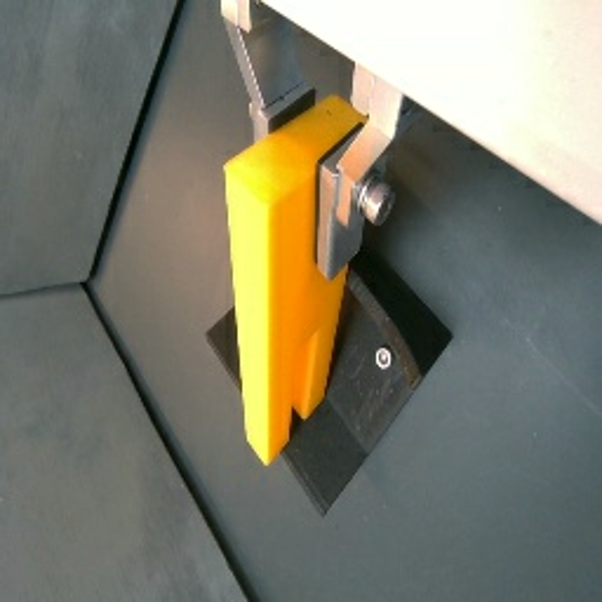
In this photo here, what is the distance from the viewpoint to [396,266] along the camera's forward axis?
221 millimetres

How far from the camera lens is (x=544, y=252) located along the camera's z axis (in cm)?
18.2

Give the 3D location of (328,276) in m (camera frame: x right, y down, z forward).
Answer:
(0.013, -0.007, 0.140)

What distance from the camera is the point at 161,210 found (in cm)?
32.9

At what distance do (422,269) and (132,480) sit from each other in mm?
280

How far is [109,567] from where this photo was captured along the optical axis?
0.987ft

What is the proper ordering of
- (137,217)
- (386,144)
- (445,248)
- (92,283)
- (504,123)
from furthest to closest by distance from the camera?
(92,283)
(137,217)
(445,248)
(386,144)
(504,123)

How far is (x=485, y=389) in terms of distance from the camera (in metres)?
0.201

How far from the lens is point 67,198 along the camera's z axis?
0.349 metres

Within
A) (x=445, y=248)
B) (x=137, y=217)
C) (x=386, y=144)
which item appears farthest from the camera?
(x=137, y=217)

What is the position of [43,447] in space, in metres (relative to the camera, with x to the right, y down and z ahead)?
(-0.232, 0.102, 0.336)

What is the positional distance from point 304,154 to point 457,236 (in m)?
0.121

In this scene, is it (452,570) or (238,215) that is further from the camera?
(452,570)

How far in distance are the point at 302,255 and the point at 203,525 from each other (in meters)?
0.249

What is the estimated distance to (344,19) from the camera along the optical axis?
83 mm

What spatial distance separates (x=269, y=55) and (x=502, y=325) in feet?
0.516

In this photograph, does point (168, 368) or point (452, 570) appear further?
point (168, 368)

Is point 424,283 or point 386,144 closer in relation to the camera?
point 386,144

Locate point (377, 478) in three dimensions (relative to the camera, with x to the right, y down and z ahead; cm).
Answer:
(5.4, 8.7, 23.8)

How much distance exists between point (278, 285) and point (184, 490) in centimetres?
24.6

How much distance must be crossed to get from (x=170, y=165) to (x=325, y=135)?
0.232 meters

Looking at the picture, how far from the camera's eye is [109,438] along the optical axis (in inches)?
13.33

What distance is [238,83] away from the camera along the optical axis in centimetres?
27.4
